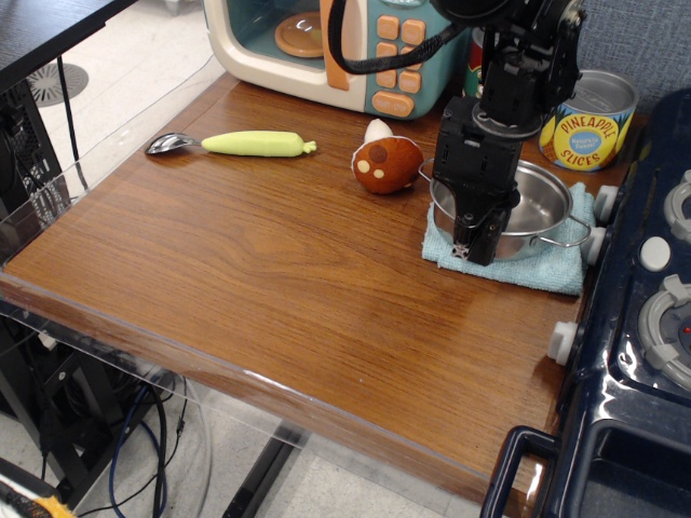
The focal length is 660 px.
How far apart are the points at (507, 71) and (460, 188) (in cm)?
7.6
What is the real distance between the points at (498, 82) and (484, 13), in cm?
8.7
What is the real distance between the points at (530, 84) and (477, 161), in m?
0.057
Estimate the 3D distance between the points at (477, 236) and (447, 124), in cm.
7.0
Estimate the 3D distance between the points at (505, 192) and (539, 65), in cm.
7.9
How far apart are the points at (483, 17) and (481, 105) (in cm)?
10.2
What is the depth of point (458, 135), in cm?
38.3
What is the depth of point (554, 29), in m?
0.326
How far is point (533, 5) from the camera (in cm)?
30.6
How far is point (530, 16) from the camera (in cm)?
30.8
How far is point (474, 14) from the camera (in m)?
0.276
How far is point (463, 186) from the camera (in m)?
0.400
